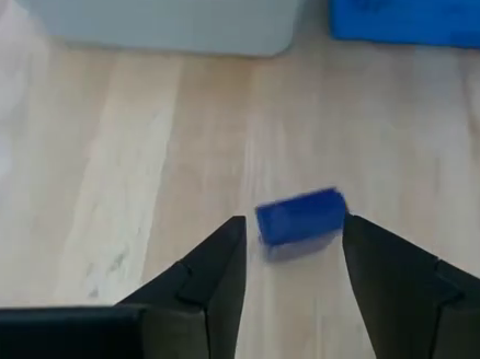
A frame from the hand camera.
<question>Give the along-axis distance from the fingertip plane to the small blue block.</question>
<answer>0.029m</answer>
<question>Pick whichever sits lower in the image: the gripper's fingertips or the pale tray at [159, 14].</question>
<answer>the gripper's fingertips</answer>
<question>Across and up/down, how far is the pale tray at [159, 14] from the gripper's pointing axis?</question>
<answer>left by 0.068m; up by 0.068m</answer>
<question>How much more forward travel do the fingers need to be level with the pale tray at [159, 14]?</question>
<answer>0.122m</answer>
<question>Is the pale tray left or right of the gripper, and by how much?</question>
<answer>left by 0.068m</answer>
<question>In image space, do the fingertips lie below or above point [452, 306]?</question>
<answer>above</answer>
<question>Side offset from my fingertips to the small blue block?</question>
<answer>right by 0.006m</answer>
